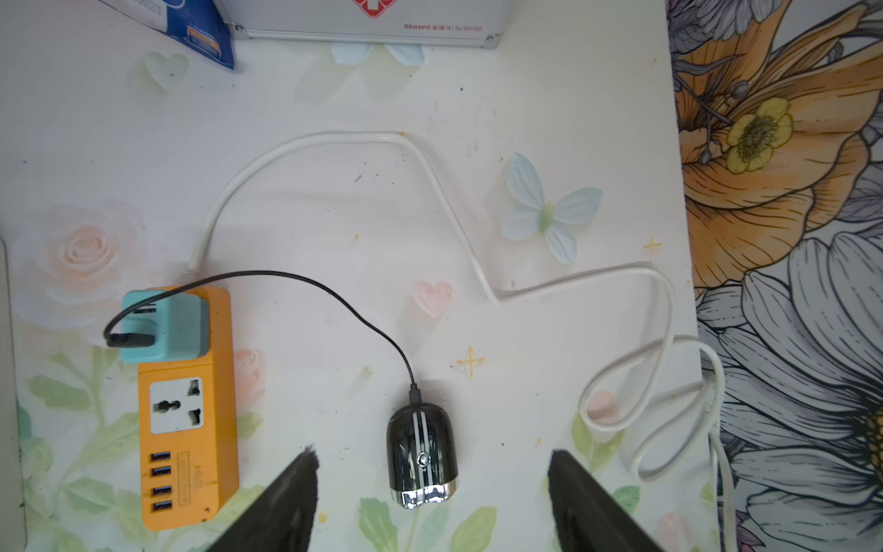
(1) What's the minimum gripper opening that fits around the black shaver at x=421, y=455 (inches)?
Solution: 2.2 inches
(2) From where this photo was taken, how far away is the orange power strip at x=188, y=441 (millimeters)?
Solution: 222 millimeters
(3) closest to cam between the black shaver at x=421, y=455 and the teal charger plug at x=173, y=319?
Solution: the teal charger plug
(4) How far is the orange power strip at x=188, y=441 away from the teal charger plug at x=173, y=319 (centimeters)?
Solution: 9.4 centimeters
